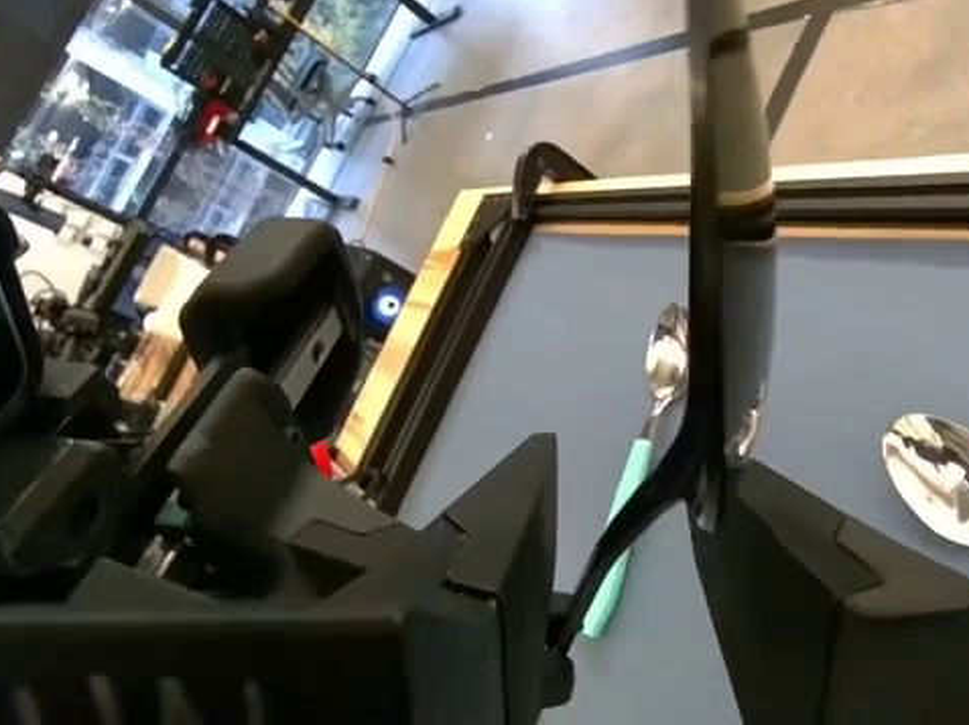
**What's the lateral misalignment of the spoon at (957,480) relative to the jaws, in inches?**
5.4 inches to the right, approximately.

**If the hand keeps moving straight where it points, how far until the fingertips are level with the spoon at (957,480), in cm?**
Roughly 12.6 centimeters ahead of the tips.

